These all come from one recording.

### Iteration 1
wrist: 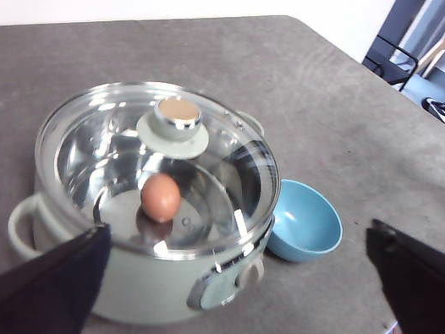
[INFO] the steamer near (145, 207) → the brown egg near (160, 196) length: 0.020 metres.
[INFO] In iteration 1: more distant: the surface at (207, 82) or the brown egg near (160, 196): The surface at (207, 82).

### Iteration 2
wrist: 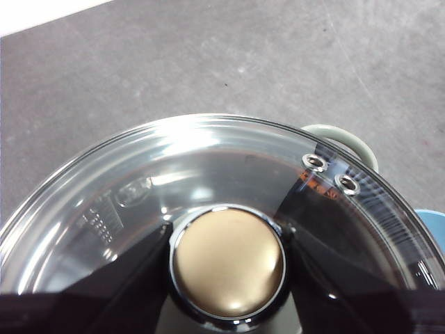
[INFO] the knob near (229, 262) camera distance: 0.102 metres.

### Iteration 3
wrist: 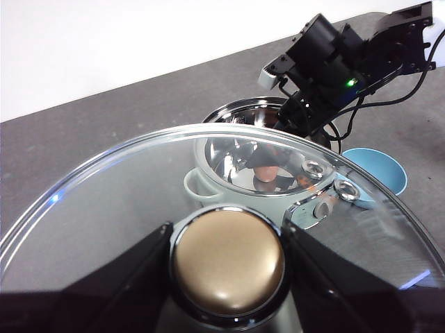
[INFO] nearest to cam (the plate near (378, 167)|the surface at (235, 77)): The plate near (378, 167).

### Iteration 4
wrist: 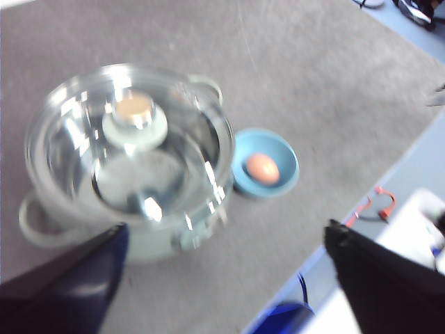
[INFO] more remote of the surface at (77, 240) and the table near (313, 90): The table near (313, 90).

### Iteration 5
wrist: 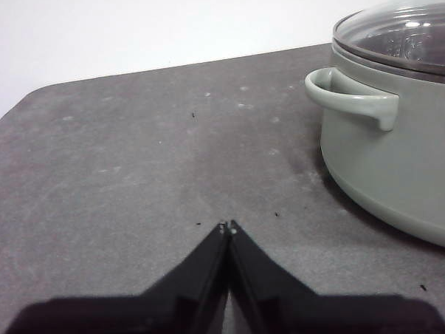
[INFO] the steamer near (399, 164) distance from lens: 0.220 metres.
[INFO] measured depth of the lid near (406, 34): 0.328 metres.

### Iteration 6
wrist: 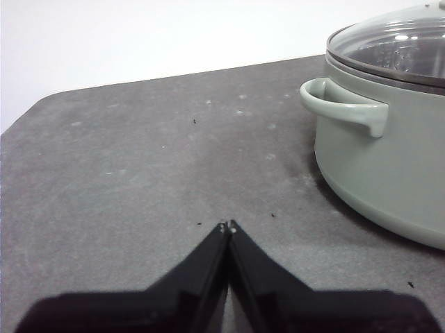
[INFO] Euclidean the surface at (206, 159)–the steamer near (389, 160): 0.233 metres.
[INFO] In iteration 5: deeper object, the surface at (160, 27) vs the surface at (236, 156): The surface at (160, 27).
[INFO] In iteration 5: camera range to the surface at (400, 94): 0.202 metres.
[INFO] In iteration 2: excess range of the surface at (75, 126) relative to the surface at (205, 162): 0.167 metres.
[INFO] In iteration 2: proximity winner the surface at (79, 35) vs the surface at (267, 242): The surface at (267, 242).
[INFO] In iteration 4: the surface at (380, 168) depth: 0.596 metres.
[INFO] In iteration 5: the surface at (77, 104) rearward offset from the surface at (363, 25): 0.300 metres.
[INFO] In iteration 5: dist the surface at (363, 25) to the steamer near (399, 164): 0.160 metres.
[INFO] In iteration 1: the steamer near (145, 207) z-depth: 0.420 metres.
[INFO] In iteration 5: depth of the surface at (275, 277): 0.087 metres.
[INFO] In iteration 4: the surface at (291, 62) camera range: 0.710 metres.
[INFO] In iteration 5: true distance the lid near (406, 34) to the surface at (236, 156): 0.215 metres.
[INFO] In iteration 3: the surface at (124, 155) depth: 0.199 metres.
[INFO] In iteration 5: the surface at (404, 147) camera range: 0.212 metres.
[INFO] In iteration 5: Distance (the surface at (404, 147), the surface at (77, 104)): 0.559 metres.
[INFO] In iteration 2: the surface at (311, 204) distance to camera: 0.207 metres.
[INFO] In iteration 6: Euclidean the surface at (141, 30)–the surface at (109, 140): 0.330 metres.
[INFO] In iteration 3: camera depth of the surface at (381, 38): 0.348 metres.
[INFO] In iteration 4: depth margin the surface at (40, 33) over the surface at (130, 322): 0.226 metres.
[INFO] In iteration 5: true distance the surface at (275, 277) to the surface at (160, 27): 0.712 metres.
